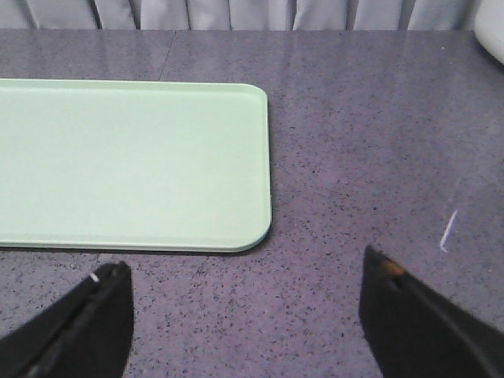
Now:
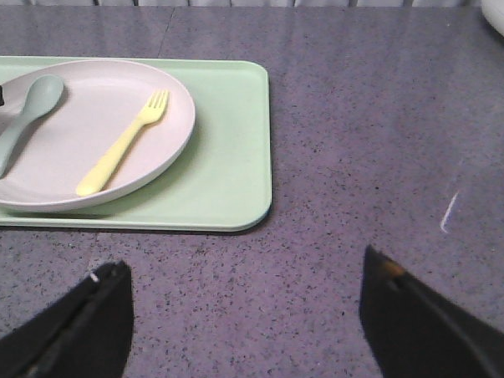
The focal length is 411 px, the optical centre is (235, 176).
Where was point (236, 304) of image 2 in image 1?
[237, 326]
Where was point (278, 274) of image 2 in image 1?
[278, 295]
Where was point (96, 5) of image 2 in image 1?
[99, 29]
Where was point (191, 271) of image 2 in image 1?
[192, 292]
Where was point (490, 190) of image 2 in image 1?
[486, 210]
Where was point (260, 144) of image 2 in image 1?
[259, 165]
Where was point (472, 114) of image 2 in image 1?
[468, 136]
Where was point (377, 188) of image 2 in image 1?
[375, 209]
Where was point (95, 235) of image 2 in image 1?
[97, 256]
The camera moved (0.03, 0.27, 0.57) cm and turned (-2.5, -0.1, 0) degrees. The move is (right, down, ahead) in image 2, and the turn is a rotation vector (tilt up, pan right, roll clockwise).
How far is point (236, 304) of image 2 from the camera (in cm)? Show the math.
Same point in image 1: (237, 326)
Lens distortion: small
With the camera's turn undone = (237, 326) rotated by (2.5, 0.1, 0) degrees = (238, 306)
Shift in x = 238 - 236 = 2 px, too small to triangulate
Depth ~ 28.5 cm
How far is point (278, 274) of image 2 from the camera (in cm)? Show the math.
Same point in image 1: (278, 295)
Lens distortion: small
With the camera's turn undone = (278, 295) rotated by (2.5, 0.1, 0) degrees = (278, 276)
Shift in y = 276 - 274 = 2 px, too small to triangulate
Depth ~ 30.2 cm
